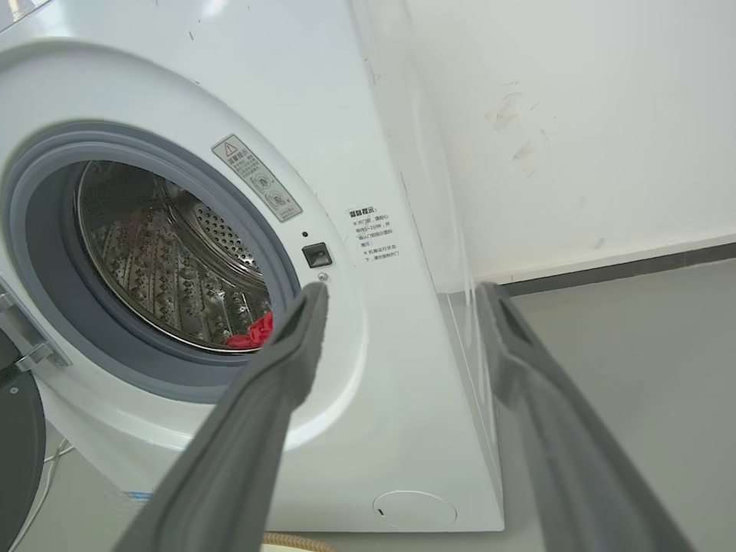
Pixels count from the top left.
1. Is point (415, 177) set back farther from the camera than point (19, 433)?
nope
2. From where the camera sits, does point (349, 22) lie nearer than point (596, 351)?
yep
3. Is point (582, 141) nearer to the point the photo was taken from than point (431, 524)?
nope
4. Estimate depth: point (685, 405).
about 575 millimetres
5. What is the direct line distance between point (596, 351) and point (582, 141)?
about 442 millimetres
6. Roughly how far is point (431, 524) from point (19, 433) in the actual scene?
about 542 millimetres
